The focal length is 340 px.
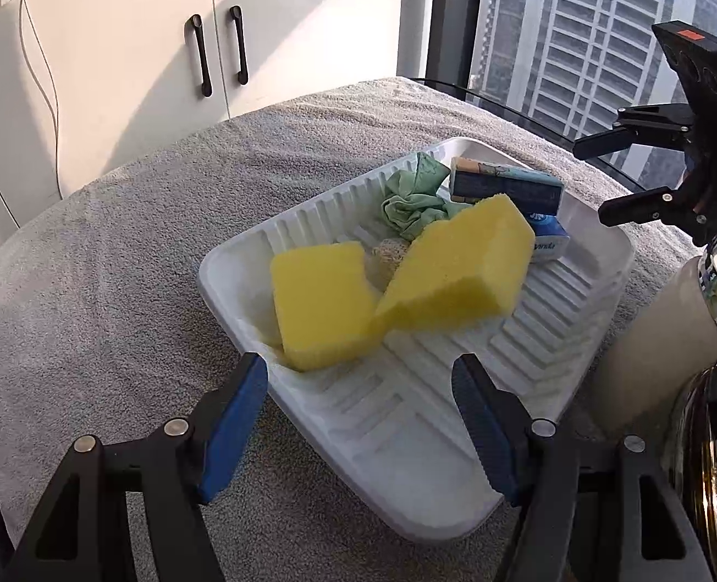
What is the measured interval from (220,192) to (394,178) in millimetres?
156

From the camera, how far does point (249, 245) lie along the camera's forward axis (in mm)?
201

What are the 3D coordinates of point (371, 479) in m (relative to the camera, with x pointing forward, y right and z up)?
(0.116, 0.005, -0.072)

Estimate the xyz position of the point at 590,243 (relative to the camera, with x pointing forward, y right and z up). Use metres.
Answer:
(0.241, 0.201, 0.038)

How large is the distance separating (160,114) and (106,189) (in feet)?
0.547

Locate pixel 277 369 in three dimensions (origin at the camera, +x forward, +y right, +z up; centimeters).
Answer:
(14.9, -3.7, -3.6)

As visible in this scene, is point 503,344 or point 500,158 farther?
point 500,158

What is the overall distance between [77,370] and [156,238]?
0.416ft

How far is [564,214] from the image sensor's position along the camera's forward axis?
0.252m

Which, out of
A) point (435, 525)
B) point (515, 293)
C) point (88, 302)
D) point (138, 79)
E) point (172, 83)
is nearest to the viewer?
point (435, 525)

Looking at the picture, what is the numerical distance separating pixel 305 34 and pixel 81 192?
0.422 meters

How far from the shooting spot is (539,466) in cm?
6.3

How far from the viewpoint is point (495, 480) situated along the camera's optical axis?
72mm

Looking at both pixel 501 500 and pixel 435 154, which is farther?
pixel 435 154

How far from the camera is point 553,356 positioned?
0.594ft

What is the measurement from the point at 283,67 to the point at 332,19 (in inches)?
5.07

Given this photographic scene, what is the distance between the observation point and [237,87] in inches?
17.13

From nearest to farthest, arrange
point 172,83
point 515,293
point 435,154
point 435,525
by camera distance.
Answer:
point 435,525, point 515,293, point 435,154, point 172,83

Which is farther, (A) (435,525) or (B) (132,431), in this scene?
(B) (132,431)

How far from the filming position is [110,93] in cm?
30.3

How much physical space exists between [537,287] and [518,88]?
0.800m

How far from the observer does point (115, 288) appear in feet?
0.685

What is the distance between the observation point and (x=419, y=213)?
20.0 centimetres
